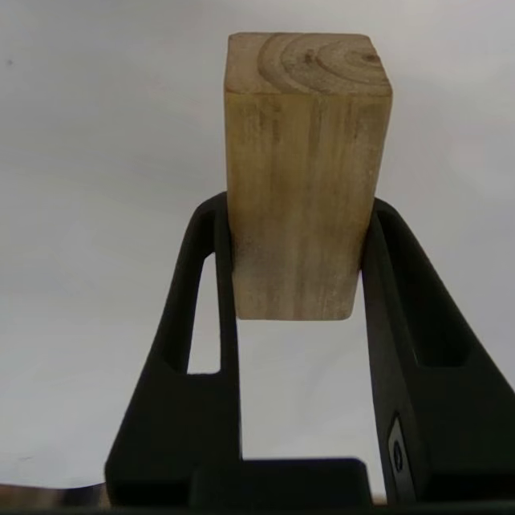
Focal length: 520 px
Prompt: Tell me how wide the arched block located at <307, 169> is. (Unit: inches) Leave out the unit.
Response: 1.1

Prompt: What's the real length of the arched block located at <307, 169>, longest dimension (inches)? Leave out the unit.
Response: 2.5

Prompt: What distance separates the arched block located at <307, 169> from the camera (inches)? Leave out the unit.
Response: 3.8

